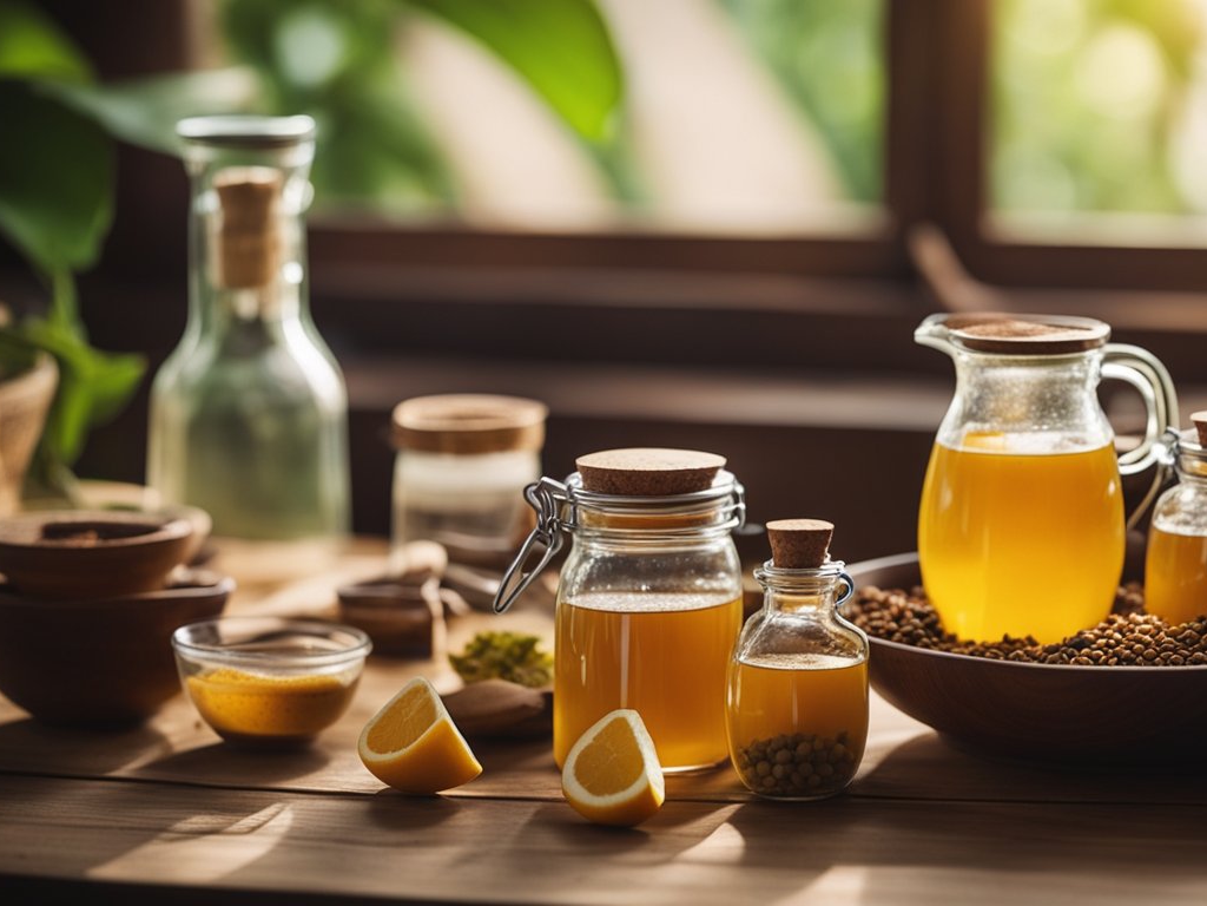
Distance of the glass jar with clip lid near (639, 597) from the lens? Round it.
4ft
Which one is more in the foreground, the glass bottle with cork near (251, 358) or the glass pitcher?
the glass pitcher
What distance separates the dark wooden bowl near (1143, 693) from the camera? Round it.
4ft
